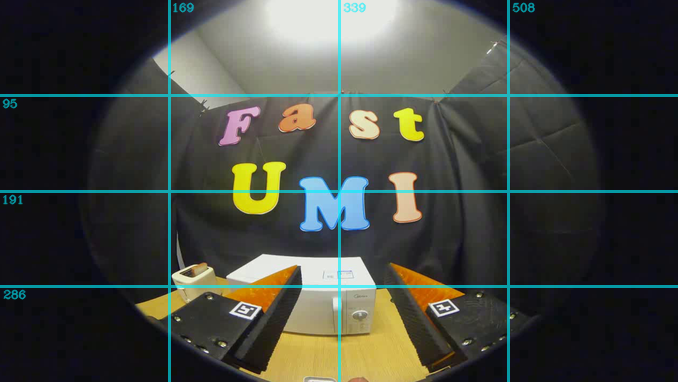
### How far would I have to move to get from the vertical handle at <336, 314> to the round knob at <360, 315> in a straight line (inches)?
2.6

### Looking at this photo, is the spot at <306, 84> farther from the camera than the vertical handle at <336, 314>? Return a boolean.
True

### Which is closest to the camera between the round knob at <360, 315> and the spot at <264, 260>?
round knob at <360, 315>

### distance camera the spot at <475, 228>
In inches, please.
23.4

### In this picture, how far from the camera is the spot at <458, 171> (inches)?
30.3

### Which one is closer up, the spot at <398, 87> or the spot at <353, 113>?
spot at <353, 113>

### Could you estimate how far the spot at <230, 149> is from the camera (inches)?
35.7

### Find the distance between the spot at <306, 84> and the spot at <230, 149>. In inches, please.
69.7

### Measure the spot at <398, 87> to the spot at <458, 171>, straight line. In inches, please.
72.5

